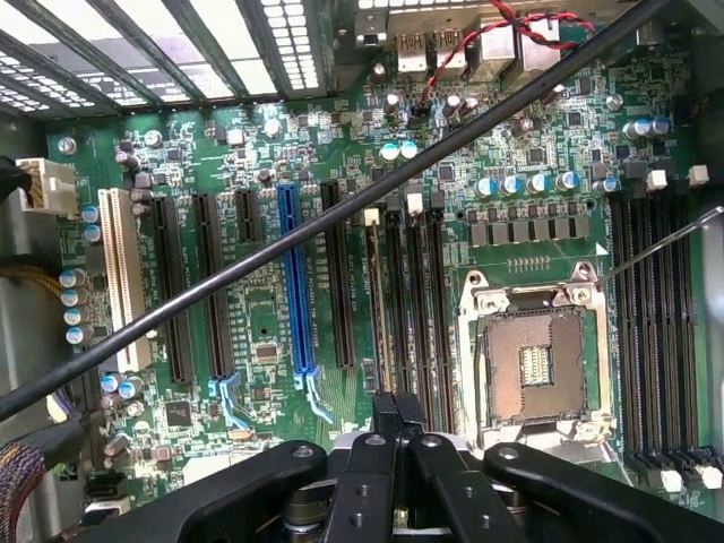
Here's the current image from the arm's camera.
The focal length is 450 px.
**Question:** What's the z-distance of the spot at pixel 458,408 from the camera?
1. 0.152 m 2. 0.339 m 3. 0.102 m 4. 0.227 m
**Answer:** 4

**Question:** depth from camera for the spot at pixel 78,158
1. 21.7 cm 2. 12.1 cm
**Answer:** 1

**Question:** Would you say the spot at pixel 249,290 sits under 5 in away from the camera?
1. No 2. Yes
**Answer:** 1

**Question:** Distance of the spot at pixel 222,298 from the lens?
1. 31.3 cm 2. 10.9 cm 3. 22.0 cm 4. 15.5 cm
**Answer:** 3

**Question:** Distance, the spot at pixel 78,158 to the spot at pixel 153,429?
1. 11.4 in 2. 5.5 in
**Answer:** 2

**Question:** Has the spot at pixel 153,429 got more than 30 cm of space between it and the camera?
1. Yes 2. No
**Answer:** 2

